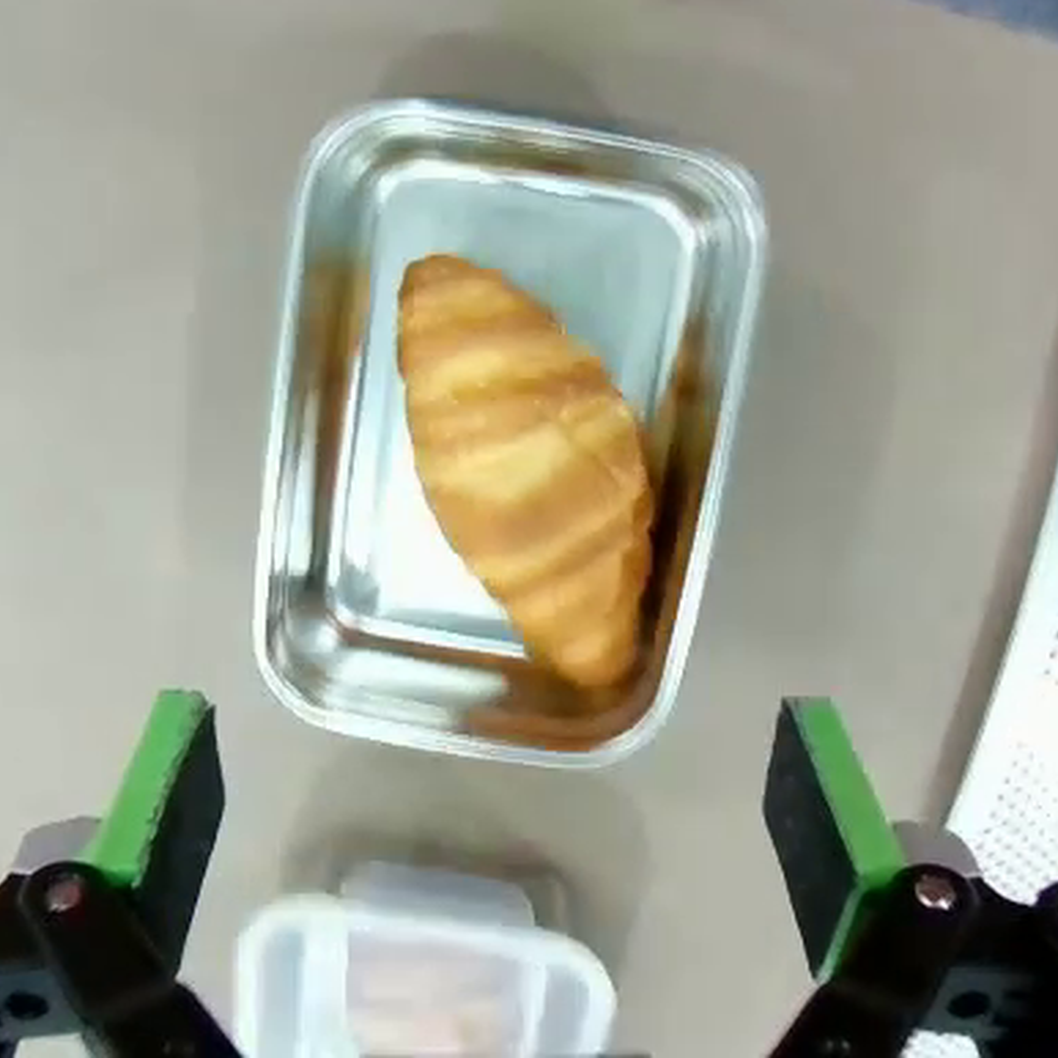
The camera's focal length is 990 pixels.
Let me know the length of the croissant near (522, 428). Answer: 13.9 cm
the croissant near (522, 428) broader than 10 cm
Answer yes or no. Answer: No
what depth is the croissant near (522, 428) at Answer: 28.0 cm
